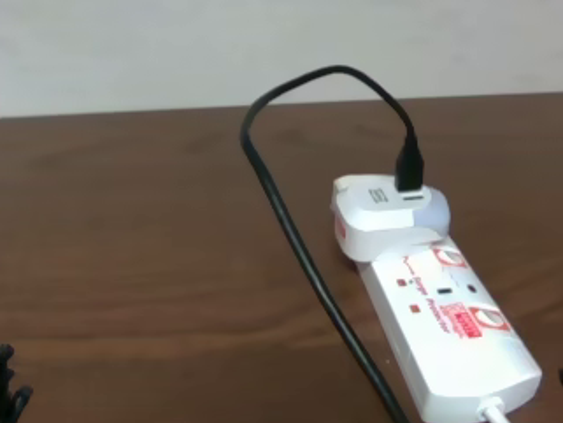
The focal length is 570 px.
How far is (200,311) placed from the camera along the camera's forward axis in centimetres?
34.6

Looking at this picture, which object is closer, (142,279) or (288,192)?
(142,279)

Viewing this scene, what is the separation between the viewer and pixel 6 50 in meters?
0.548

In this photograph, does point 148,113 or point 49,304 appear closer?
point 49,304

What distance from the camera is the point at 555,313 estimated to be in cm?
34.8

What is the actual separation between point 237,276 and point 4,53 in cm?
36.0

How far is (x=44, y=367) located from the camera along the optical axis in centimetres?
30.9

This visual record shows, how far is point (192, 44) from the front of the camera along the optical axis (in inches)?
22.61

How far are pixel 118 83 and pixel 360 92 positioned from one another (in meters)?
0.261

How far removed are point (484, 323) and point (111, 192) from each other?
0.301 m

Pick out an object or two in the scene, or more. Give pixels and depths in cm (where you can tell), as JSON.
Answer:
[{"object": "socket", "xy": [449, 320], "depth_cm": 31.1}, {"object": "white adapter", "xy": [384, 211], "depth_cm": 36.6}, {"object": "black cable", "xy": [309, 278]}]

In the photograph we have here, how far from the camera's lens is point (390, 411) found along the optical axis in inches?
11.27

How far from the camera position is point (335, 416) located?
0.284 meters

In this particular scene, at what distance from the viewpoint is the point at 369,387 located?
0.299m

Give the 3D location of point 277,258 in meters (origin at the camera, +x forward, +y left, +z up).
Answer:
(0.388, 0.002, -0.032)

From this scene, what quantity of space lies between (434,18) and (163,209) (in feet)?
1.186

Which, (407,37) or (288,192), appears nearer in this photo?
(288,192)

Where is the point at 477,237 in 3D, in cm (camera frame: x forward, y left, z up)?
(41.2, -14.1, -1.9)
